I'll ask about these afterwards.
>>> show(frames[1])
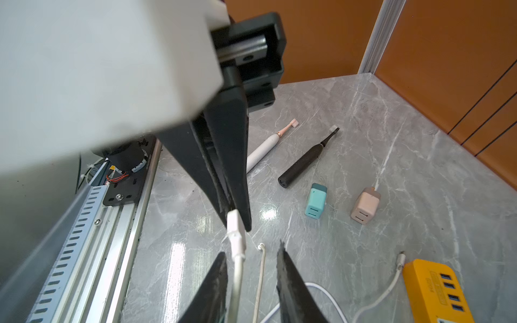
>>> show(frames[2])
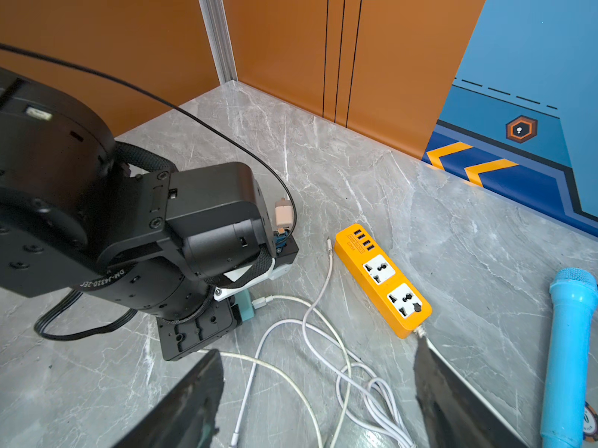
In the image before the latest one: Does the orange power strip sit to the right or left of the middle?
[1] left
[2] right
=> 2
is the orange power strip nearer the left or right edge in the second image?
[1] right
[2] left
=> 1
